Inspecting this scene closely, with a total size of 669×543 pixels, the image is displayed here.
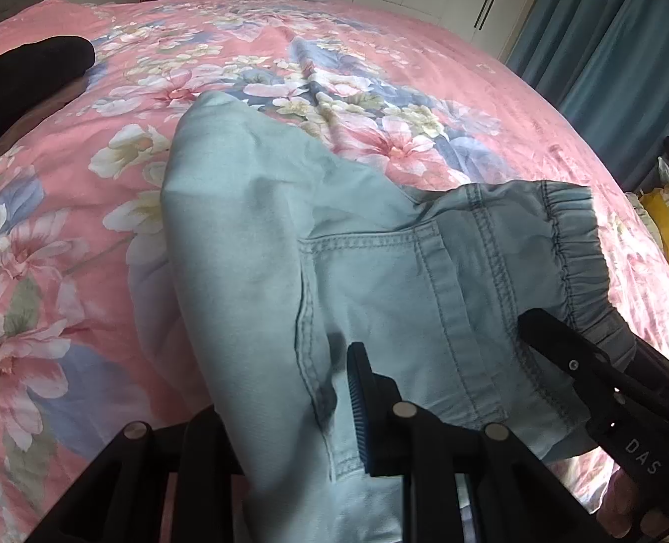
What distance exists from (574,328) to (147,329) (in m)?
0.223

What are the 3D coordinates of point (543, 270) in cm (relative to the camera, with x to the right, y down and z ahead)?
(10.5, -0.1, 12.7)

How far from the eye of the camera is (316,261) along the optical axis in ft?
0.415

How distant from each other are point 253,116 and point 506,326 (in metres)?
0.155

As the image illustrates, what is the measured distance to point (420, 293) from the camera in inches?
5.51

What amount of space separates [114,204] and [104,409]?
0.144 meters

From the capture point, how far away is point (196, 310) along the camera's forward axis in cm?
7.9

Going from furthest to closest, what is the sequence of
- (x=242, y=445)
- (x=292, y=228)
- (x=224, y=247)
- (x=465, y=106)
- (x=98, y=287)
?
(x=465, y=106)
(x=98, y=287)
(x=292, y=228)
(x=224, y=247)
(x=242, y=445)

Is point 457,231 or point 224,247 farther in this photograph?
point 457,231

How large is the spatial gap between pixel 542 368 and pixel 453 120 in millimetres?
359

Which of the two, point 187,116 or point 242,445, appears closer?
point 242,445

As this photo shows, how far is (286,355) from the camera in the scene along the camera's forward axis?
8.6cm

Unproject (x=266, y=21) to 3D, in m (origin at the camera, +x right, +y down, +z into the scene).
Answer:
(-0.131, -0.504, 0.447)

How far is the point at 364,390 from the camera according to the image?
0.283ft

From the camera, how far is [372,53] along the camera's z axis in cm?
44.8

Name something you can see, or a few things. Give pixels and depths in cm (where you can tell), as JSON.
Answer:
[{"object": "waistband", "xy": [574, 238], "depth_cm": 12.1}, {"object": "folded black garment", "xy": [17, 83]}, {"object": "pink floral bed", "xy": [47, 247]}, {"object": "back pocket", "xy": [395, 297], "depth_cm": 13.8}]

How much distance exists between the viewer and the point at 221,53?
0.342m

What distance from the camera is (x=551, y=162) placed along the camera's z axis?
1.321 ft
